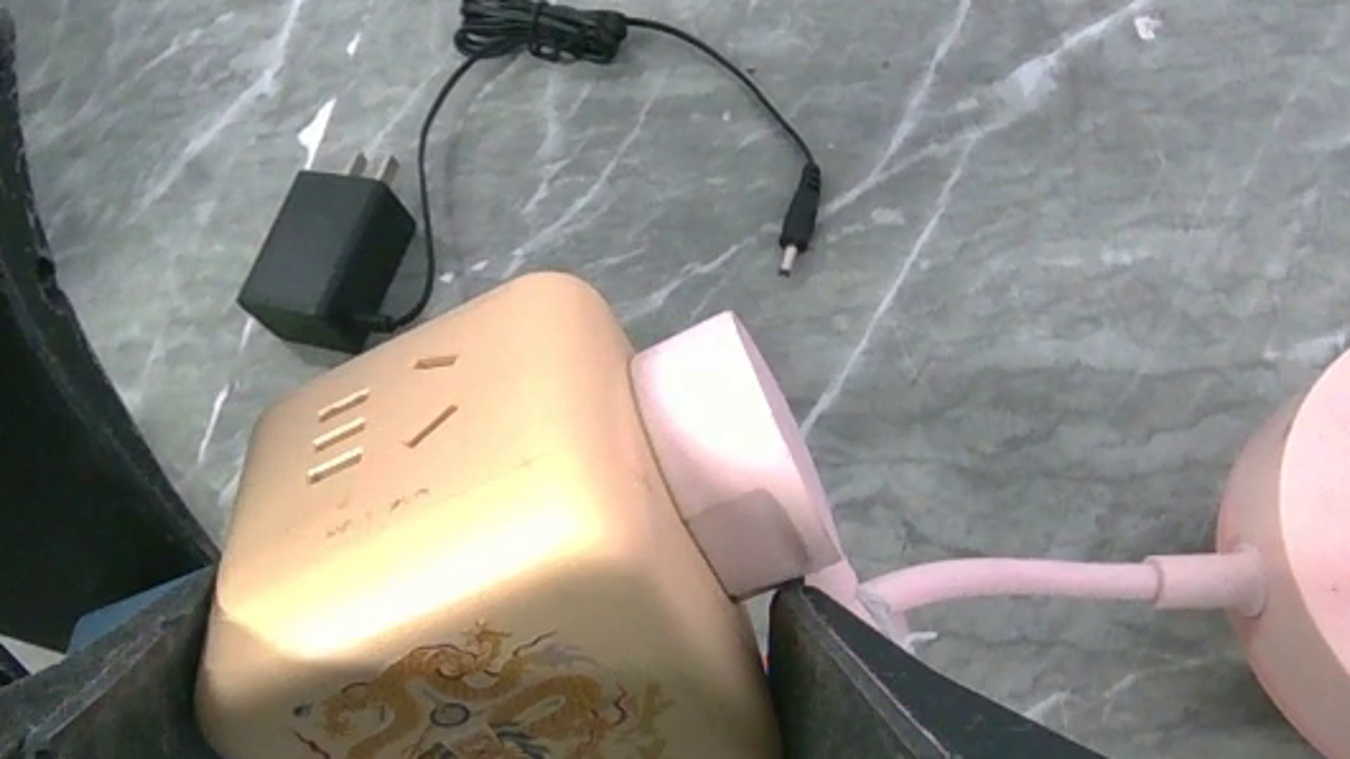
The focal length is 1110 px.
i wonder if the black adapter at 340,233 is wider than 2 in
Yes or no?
no
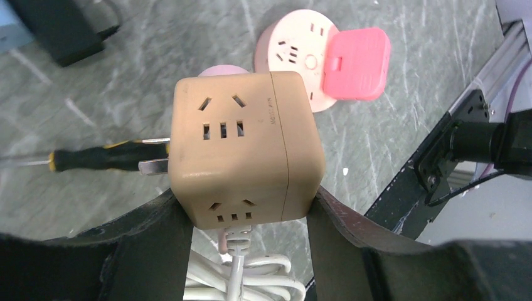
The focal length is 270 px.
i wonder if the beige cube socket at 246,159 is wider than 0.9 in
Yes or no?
yes
